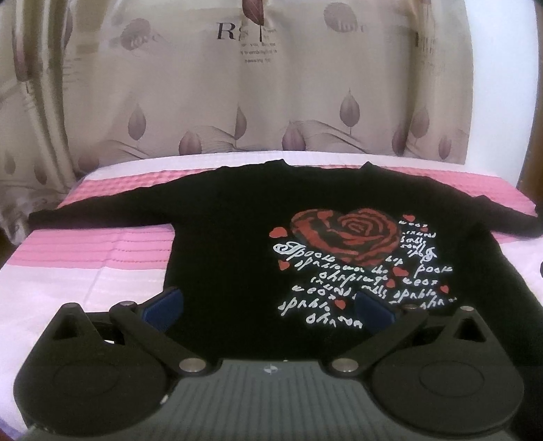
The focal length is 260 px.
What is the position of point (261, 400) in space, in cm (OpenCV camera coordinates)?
(-0.2, 3.9, 4.7)

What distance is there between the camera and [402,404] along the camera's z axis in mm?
41

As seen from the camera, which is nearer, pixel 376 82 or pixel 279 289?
pixel 279 289

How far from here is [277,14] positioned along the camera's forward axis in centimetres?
41.9

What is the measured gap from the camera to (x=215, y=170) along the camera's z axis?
0.47 m

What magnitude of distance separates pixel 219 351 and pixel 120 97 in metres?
0.59

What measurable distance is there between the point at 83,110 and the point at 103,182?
19.3 centimetres

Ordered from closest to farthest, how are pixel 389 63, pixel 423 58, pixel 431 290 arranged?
pixel 431 290 < pixel 423 58 < pixel 389 63

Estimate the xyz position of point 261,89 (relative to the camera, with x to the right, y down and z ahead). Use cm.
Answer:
(-2.2, -28.2, 51.2)

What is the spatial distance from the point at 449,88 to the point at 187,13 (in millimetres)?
650

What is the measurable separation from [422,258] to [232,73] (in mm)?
504

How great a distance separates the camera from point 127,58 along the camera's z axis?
44.1 centimetres

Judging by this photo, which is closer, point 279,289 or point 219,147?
point 279,289

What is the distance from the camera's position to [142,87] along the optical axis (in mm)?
493

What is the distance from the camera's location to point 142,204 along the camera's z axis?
0.39m

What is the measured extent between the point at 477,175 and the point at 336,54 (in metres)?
0.50

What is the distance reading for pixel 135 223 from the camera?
0.35 meters

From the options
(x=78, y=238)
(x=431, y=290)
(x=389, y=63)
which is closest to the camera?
(x=431, y=290)

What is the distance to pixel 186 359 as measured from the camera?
0.197ft

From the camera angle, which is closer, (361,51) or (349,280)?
(349,280)

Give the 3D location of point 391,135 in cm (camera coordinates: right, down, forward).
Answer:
(30.5, -21.7, 59.0)

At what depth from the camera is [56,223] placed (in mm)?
352

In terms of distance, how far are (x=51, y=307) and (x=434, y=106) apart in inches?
32.06
